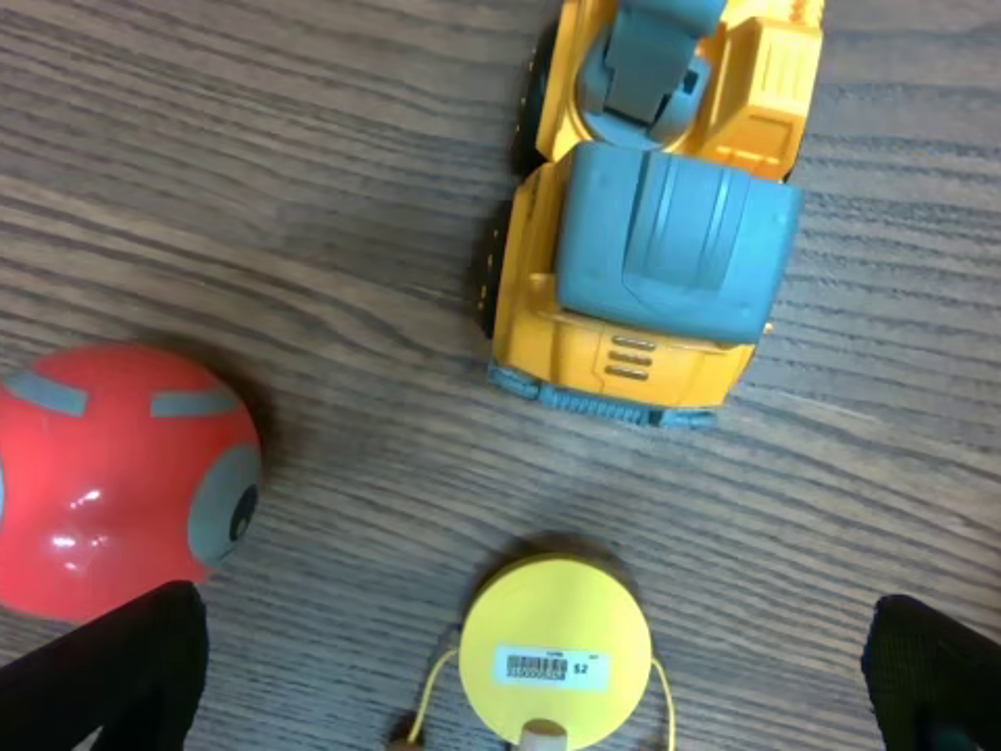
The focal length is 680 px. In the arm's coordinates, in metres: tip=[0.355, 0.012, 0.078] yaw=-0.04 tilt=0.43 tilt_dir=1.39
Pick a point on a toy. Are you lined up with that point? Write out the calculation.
Toy: at (101, 476)
Spot straight below the gripper: (517, 494)
Error right in the image ≈ -0.078 m
Error up in the image ≈ 0.015 m
Image right, in the arm's axes = (cos(yaw), sin(yaw)) = (cos(-0.04), sin(-0.04)) = (0.999, -0.040)
Image up, in the arm's axes = (-sin(yaw), cos(yaw)) = (0.040, 0.999)
Move = error right × image right + error up × image up = -0.078 × (0.999, -0.040) + 0.015 × (0.040, 0.999) = (-0.077, 0.018) m
Goal = tip + move = (0.355, 0.012) + (-0.077, 0.018) = (0.278, 0.030) m
Distance to move = √((-0.077)² + 0.018²) = 0.079 m
Lined up (within 0.02 m)? 0.079 ≥ 0.02, so no
